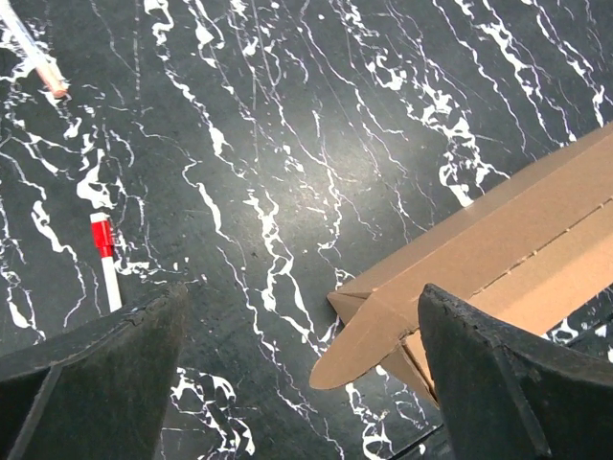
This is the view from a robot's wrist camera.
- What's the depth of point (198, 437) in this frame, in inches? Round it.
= 15
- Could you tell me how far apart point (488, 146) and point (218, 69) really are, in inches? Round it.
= 11
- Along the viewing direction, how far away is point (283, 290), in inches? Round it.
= 15
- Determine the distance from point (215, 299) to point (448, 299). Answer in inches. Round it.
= 12
